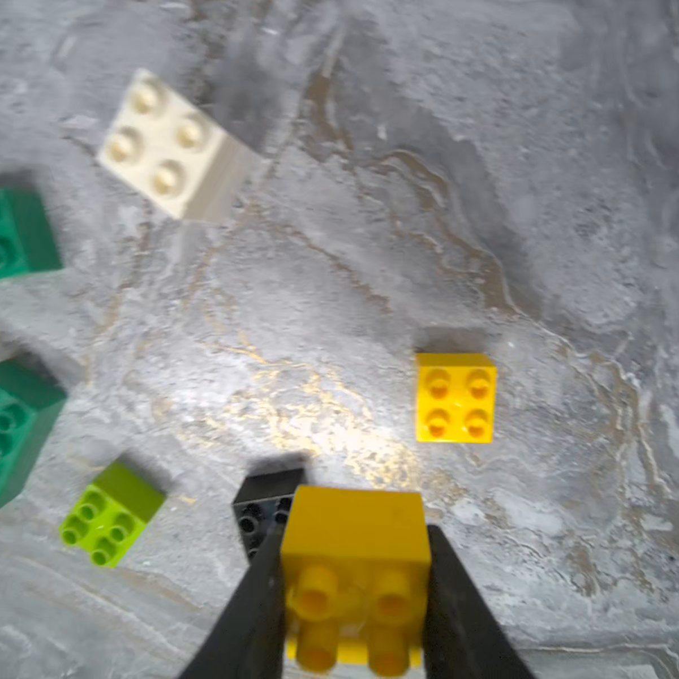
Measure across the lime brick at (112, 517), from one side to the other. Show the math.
Actual size ≈ 3.0 cm
Opposite edges: (82, 495), (137, 536)
Size in the image = √((137 − 82)² + (536 − 495)²) = 69 px
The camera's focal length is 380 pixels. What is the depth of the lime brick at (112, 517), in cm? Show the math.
Distance from the camera = focal length × actual size ÷ size in the image = 380 × 3.0 ÷ 69 = 16.5 cm
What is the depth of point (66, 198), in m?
0.165
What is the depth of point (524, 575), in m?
0.197
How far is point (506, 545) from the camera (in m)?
0.194
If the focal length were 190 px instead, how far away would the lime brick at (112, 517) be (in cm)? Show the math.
Distance from the camera = focal length × actual size ÷ size in the image = 190 × 3.0 ÷ 69 = 8.3 cm
